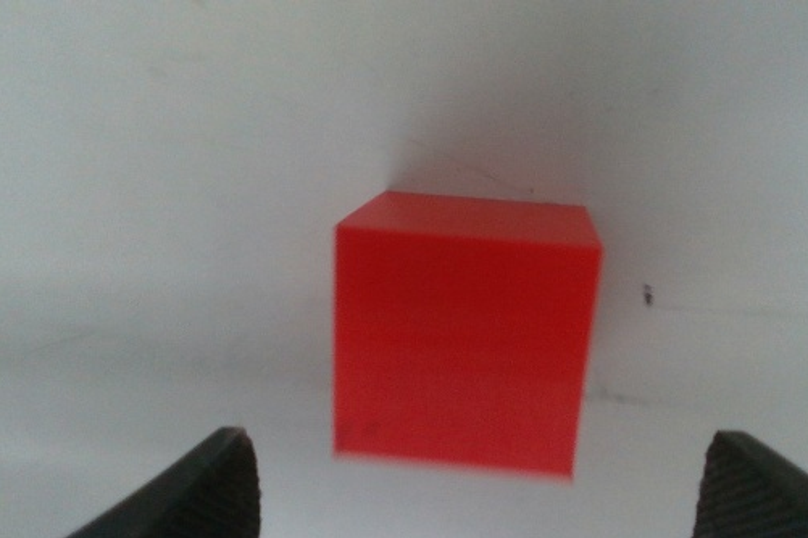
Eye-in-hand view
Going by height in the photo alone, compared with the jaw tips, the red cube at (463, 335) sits higher.
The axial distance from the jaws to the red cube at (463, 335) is 2.5 centimetres.
